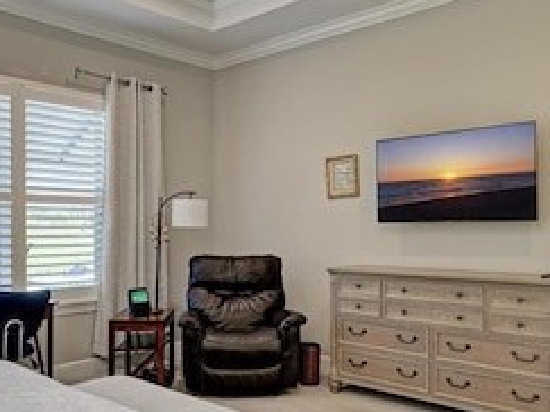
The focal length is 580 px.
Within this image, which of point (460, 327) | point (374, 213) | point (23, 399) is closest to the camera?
point (23, 399)

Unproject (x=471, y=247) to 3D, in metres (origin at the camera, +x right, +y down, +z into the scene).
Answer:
(1.32, 0.29, 4.09)

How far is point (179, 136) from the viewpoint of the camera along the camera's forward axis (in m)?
5.32

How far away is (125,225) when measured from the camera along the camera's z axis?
4671 millimetres

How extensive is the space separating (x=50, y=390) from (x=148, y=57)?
365 cm

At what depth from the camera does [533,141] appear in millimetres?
3742

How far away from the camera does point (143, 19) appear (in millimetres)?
4413

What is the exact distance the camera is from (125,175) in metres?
4.69

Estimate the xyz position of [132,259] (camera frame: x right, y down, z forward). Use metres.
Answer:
(-1.20, 0.44, 4.68)

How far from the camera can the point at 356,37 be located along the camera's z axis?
15.5ft

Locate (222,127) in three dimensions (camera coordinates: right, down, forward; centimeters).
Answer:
(-53, -75, 562)

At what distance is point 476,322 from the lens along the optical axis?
143 inches

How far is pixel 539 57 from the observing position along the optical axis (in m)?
3.85

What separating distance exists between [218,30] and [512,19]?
2.17 metres

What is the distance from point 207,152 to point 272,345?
2208 millimetres

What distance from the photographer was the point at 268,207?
207 inches

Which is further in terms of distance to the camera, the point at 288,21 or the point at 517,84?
the point at 288,21

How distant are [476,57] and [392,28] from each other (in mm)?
716

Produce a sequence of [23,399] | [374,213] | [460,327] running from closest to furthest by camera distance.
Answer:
1. [23,399]
2. [460,327]
3. [374,213]

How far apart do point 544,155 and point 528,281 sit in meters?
0.88

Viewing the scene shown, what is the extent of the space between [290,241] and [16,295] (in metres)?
2.45

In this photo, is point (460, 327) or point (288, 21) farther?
point (288, 21)
